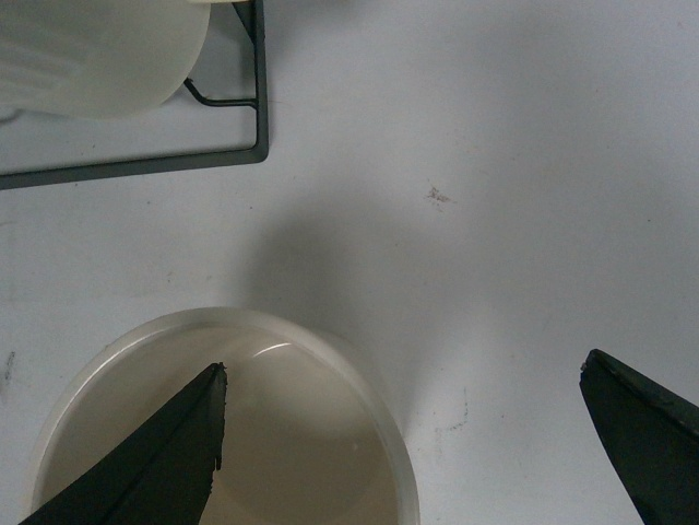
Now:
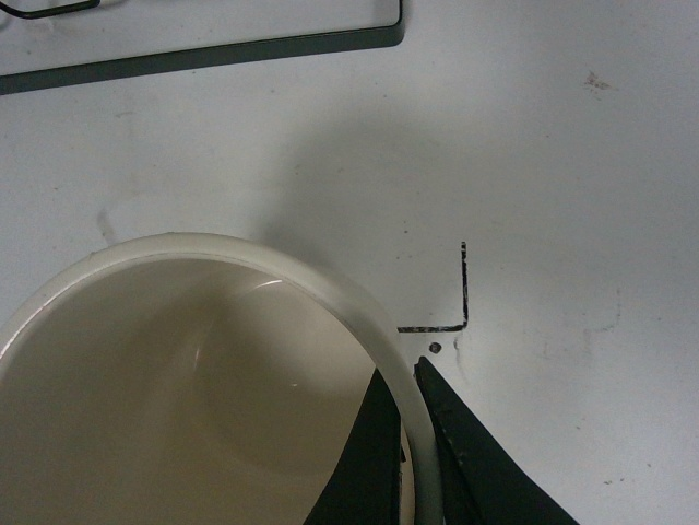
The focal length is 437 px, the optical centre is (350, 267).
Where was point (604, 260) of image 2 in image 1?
[451, 360]
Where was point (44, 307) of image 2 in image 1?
moved
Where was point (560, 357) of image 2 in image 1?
[415, 456]
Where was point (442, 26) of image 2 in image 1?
[303, 145]
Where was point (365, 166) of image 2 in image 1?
[232, 273]
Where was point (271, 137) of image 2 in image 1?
[146, 245]
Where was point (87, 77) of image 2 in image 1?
out of view
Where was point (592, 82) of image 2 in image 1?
[434, 195]
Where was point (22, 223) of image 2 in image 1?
out of view
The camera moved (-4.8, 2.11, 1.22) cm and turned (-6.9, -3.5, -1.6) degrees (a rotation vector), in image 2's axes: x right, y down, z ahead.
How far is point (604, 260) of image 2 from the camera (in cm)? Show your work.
Same point in image 1: (451, 360)
Lens distortion: small
Corrected for the turn = (451, 360) rotated by (6.9, 3.5, 1.6) degrees = (476, 310)
Disparity in x = 476 - 604 = -128 px
Pixels from centre = 476 - 350 = 126 px
Depth = (focal length * move right - pixels from centre * move ahead) / disparity = (437 * (-4.8) - 126 * 1.22) / (-128) = (-2097.6 - 153.72) / (-128) = -2251.32 / (-128) = 17.6 cm
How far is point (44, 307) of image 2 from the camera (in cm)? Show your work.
Same point in image 1: it moved, so can't triangulate
Depth by eye ~ 8.1 cm
